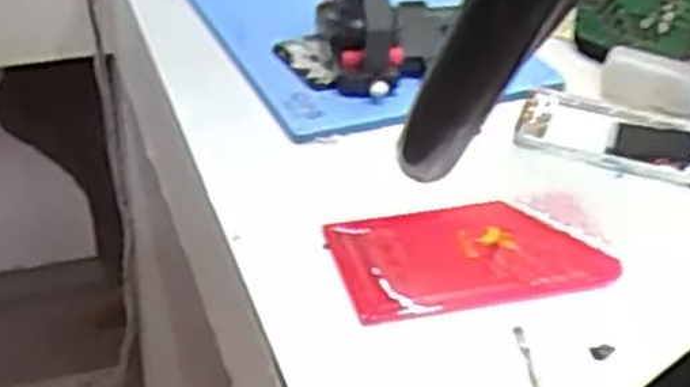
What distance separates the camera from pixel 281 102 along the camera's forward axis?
26.05 inches

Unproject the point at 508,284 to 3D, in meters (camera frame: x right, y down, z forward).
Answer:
(0.092, 0.051, 0.549)

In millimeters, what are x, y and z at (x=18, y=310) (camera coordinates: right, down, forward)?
(-476, 170, 1423)

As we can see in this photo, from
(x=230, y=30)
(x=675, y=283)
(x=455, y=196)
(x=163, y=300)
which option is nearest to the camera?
(x=675, y=283)

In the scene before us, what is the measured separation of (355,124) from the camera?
2.147ft

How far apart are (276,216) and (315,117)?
7.2cm

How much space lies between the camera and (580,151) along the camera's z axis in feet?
2.141

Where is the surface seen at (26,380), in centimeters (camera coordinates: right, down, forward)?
(-46.0, 27.0, 140.7)

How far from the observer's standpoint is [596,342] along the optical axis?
51.6 cm

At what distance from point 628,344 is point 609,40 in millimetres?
309

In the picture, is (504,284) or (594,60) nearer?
(504,284)

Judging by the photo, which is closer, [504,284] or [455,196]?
[504,284]

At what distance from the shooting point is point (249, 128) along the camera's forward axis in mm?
679

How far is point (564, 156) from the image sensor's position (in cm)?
64.7

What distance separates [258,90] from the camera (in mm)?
664

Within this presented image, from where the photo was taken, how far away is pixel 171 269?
101.6cm

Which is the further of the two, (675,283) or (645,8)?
(645,8)

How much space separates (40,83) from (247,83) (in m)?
0.460

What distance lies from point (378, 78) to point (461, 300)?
0.184 metres

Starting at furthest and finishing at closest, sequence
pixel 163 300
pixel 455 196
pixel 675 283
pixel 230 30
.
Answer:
pixel 163 300 → pixel 230 30 → pixel 455 196 → pixel 675 283

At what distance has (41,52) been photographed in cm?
89.3

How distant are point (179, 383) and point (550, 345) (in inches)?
29.67

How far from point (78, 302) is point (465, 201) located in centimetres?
93.5
